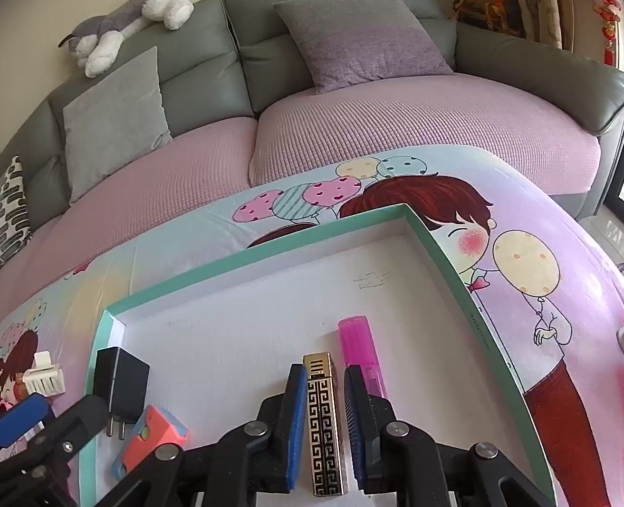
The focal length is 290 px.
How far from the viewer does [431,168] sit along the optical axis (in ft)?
0.988

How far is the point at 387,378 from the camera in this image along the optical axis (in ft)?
0.514

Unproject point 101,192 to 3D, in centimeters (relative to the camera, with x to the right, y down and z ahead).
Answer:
(-55.4, -18.5, 61.9)

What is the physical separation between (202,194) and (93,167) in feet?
1.813

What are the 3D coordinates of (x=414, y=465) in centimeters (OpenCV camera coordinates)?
(2.5, 5.1, 5.4)

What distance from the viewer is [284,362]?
181mm

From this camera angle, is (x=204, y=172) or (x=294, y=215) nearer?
(x=294, y=215)

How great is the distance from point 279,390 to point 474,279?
0.504 ft

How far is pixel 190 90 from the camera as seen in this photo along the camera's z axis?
2.509 ft

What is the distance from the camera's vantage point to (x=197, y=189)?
0.454m

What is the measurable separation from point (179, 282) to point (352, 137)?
0.335 meters

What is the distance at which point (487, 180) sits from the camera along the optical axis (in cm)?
26.6

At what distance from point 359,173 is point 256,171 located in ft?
0.728

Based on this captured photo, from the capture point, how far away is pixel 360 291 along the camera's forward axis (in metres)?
0.206

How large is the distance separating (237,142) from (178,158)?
0.136m

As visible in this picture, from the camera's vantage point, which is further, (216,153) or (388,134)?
(216,153)

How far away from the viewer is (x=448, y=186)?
0.268 meters

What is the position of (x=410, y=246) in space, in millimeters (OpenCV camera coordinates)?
(77, -7, 221)

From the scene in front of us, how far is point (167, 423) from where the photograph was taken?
5.68 inches

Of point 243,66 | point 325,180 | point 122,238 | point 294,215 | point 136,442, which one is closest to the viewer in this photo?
point 136,442

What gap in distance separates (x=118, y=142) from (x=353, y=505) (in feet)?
3.054

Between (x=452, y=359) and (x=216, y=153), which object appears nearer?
(x=452, y=359)

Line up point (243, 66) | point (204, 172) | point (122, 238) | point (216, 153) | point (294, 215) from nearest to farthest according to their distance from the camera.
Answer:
point (294, 215)
point (122, 238)
point (204, 172)
point (216, 153)
point (243, 66)
